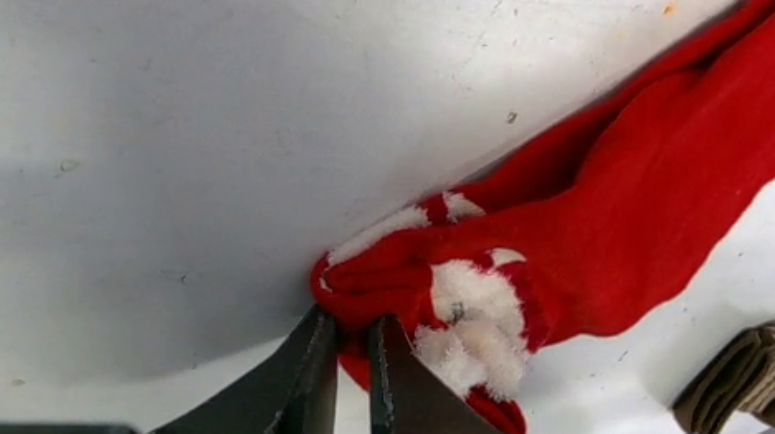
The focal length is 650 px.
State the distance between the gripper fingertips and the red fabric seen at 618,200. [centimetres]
7.0
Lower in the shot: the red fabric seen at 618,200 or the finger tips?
the finger tips
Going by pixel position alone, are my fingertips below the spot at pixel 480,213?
yes
